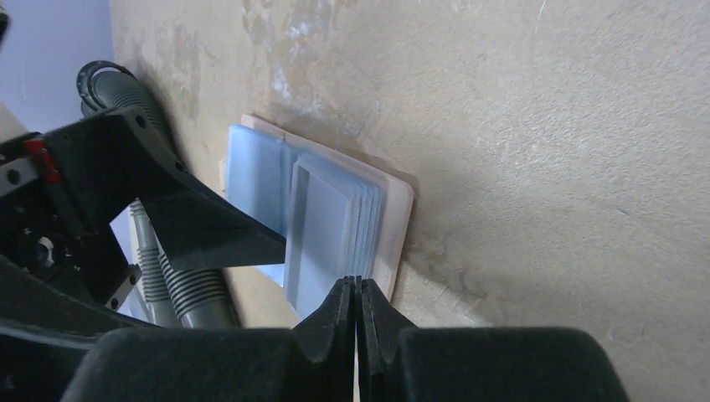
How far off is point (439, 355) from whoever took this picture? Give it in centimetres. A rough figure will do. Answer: 3 centimetres
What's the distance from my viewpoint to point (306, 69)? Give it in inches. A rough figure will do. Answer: 8 inches
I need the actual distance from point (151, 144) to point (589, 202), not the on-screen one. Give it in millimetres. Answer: 204 millimetres
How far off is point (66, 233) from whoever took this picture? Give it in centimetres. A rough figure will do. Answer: 17 centimetres
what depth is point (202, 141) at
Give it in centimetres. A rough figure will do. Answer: 34 centimetres
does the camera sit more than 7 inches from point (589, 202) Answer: No
